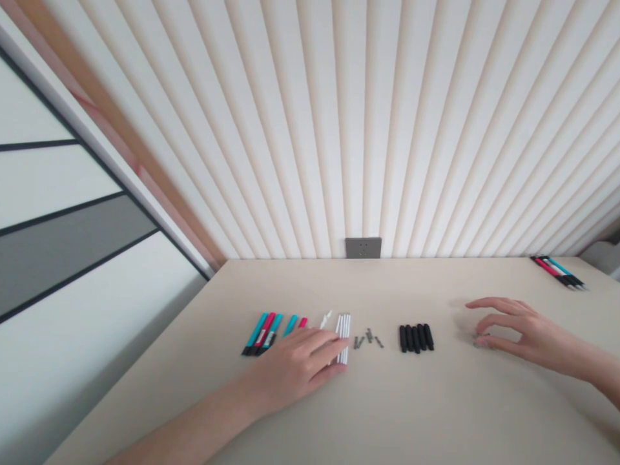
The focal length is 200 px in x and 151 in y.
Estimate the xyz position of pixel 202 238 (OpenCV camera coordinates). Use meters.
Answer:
(-0.244, 0.016, 0.559)

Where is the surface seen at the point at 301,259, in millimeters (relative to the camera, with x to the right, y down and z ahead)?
(-18, 95, 564)

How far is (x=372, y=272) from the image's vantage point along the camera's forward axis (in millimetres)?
474

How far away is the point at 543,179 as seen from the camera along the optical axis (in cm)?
29.7

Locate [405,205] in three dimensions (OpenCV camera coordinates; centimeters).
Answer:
(49.5, -19.1, 98.5)

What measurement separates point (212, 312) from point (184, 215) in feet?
0.880

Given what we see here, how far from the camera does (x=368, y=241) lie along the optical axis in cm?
47.8

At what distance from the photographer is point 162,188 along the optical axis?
1.504 feet

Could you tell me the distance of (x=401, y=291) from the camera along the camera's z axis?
401mm

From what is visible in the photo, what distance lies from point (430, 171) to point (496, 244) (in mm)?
595

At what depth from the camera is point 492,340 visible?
247mm

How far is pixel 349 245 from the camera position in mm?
500

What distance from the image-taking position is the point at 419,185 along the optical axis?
0.904m

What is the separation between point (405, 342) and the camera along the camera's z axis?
1.000ft
